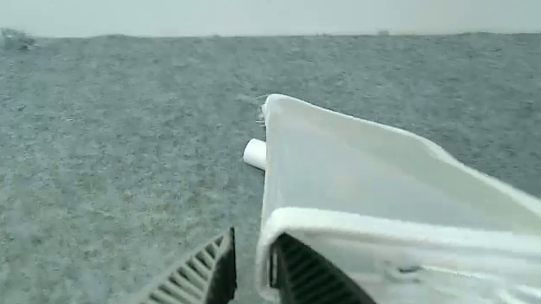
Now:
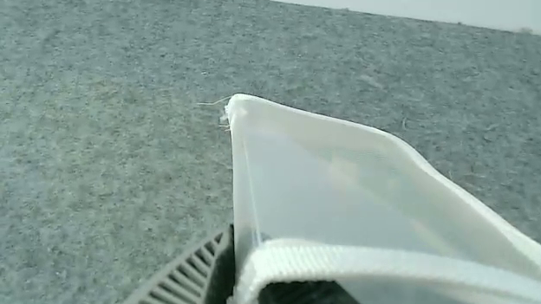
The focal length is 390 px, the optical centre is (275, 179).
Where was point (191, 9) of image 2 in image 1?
[50, 57]
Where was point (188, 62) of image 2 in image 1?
[51, 111]
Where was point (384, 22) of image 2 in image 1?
[254, 43]
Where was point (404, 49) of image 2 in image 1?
[278, 65]
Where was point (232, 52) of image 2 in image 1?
[100, 93]
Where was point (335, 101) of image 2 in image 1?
[215, 125]
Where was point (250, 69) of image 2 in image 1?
[122, 108]
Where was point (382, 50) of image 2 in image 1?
[256, 69]
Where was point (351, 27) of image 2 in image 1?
[223, 51]
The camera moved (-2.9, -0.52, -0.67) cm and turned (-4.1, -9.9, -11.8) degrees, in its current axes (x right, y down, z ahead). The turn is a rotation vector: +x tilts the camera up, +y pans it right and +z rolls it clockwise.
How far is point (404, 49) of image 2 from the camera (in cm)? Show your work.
In image 1: (278, 65)
Lens distortion: small
With the camera's turn undone = (278, 65) rotated by (4.1, 9.9, 11.8) degrees = (374, 42)
Disparity in x = 374 - 404 = -30 px
Pixels from centre = 374 - 275 = 99 px
Depth = (focal length * move right - pixels from centre * move ahead) / disparity = (390 * (-2.9) - 99 * (-0.67)) / (-30) = (-1131 - (-66.33)) / (-30) = -1064.67 / (-30) = 35.5 cm
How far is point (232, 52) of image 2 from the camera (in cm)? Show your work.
In image 1: (100, 93)
Lens distortion: small
With the camera's turn undone = (100, 93) rotated by (4.1, 9.9, 11.8) degrees = (196, 43)
Disparity in x = 196 - 232 = -36 px
Pixels from centre = 196 - 275 = -79 px
Depth = (focal length * move right - pixels from centre * move ahead) / disparity = (390 * (-2.9) - (-79) * (-0.67)) / (-36) = (-1131 - 52.93) / (-36) = -1183.93 / (-36) = 32.9 cm
